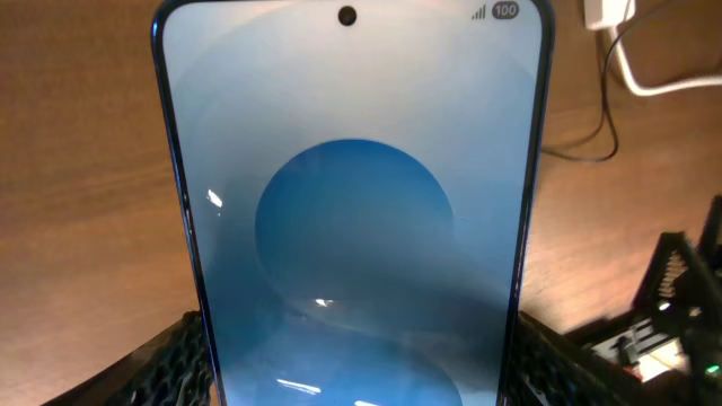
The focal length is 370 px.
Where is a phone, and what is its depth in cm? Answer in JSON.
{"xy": [354, 107], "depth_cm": 7.2}
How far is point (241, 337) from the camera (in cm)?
8.6
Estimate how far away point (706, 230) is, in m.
0.36
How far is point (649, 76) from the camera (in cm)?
51.8
